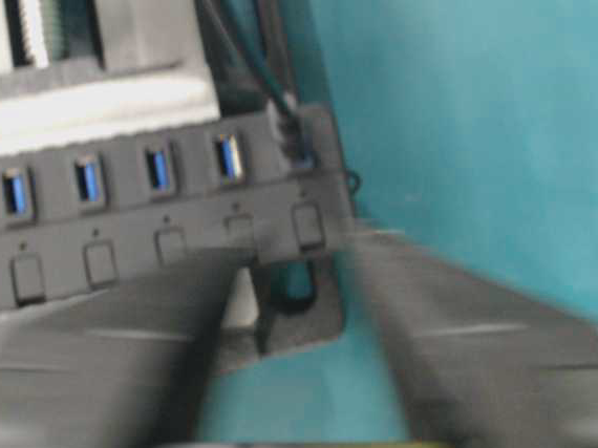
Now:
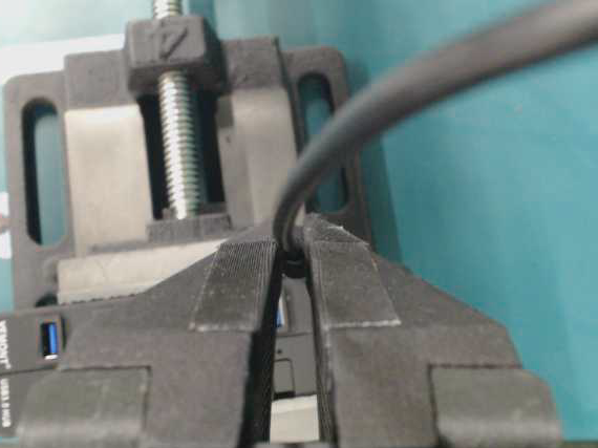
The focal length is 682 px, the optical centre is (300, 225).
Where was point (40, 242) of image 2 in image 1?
out of view
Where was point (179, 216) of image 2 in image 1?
[39, 66]
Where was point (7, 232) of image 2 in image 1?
out of view
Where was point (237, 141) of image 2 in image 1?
out of view
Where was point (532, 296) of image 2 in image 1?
[499, 154]
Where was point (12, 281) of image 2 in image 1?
out of view
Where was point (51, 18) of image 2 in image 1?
out of view
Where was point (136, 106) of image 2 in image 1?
out of view
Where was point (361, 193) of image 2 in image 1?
[281, 43]
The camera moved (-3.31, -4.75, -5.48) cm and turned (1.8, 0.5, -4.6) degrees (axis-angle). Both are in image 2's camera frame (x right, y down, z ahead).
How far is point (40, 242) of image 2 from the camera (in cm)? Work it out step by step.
Match in image 1: out of view, so can't triangulate
Depth ≈ 31.2 cm
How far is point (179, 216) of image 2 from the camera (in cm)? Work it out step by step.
Match in image 1: (39, 66)
Lens distortion: small
Without the rotation = (39, 66) rotated by (-1.8, -0.5, 4.6) degrees = (47, 67)
Disparity in y = 67 − 216 = -149 px
Pixels from centre = 67 − 225 = -158 px
Depth = (focal length × move down − pixels from centre × move ahead) ÷ disparity = (682 × (-4.75) − (-158) × (-5.48)) ÷ (-149) = (-3239.5 − 865.84) ÷ (-149) = -4105.34 ÷ (-149) = 27.6 cm
